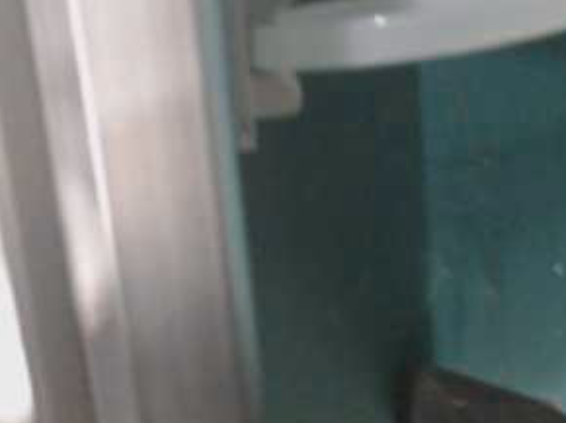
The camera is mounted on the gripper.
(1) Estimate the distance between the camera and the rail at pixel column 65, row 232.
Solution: 0.108m
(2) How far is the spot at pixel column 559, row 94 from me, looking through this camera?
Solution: 0.155m
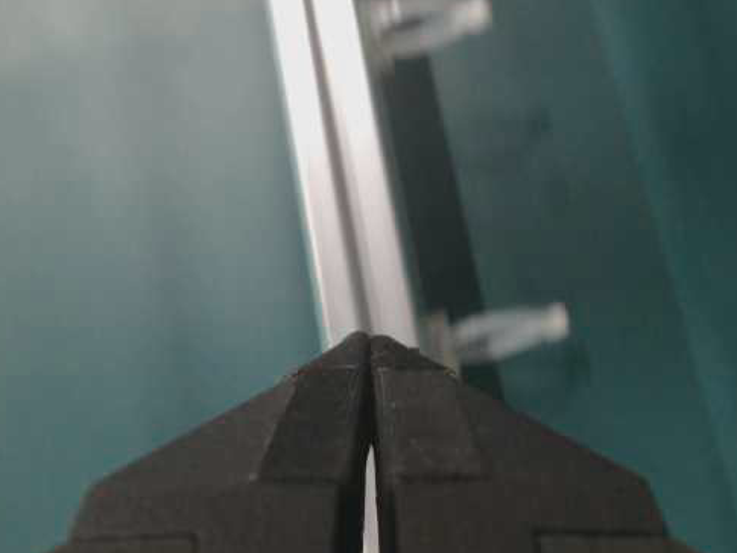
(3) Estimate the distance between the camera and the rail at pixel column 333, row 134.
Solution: 0.364m
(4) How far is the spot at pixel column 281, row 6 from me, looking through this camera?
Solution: 0.392m
